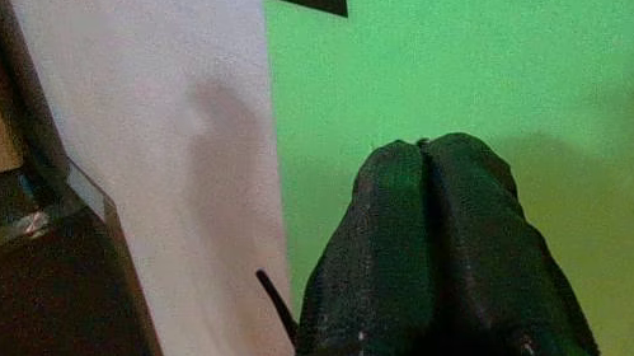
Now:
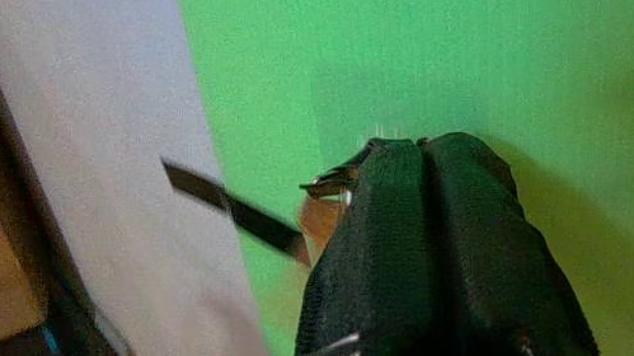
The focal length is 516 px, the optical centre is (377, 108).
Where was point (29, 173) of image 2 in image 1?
[6, 16]
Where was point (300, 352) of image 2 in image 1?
on the gripper
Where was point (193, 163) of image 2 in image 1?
out of view
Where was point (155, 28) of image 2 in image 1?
out of view
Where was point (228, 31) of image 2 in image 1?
out of view
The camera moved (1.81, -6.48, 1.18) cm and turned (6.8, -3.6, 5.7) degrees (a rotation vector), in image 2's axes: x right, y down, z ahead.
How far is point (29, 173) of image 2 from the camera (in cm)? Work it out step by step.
Match in image 1: (6, 16)
Lens distortion: small
With the camera's turn undone = (6, 16) rotated by (-6.8, 3.6, -5.7) degrees = (52, 114)
Disparity in y = 114 − 173 = -59 px
Pixels from centre = 114 − 108 = 6 px
Depth = (focal length × move down − pixels from centre × move ahead) ÷ disparity = (516 × (-6.48) − 6 × 1.18) ÷ (-59) = (-3343.68 − 7.08) ÷ (-59) = -3350.76 ÷ (-59) = 56.8 cm
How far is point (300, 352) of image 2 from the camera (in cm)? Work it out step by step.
Match in image 1: it moves with the camera, so can't triangulate
Estimated depth ≈ 6.2 cm
